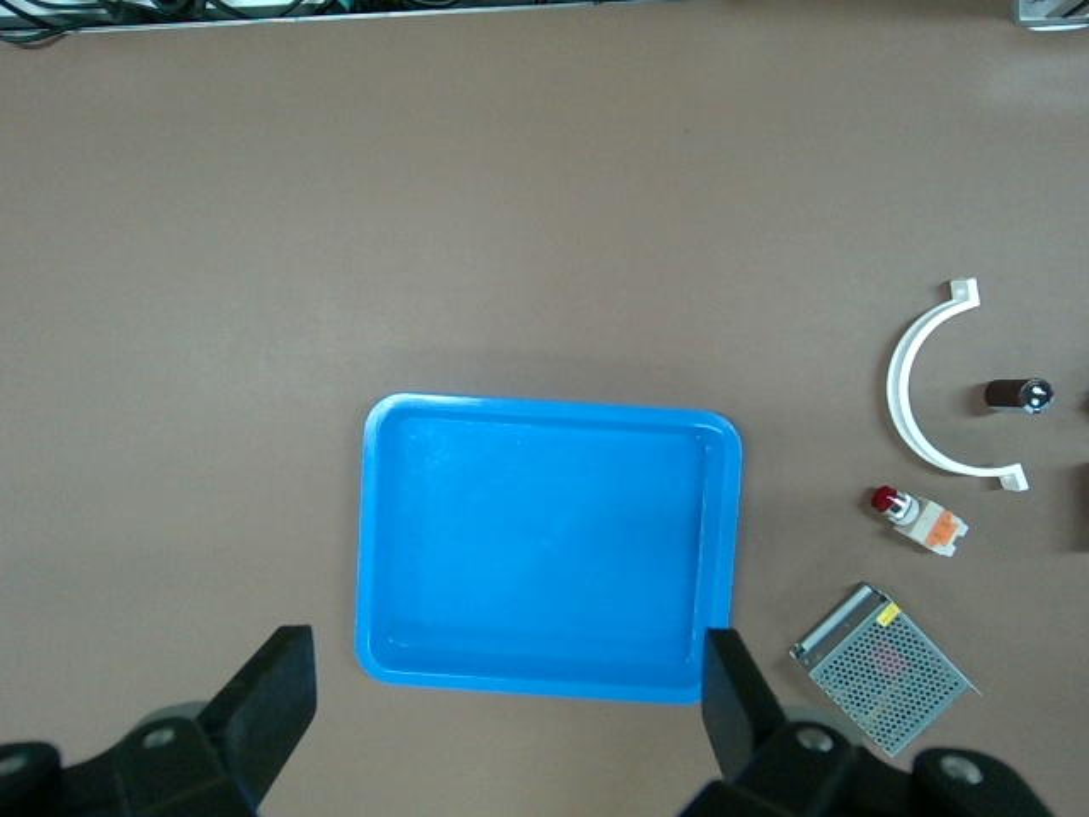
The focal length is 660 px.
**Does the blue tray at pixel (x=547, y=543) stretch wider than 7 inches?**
Yes

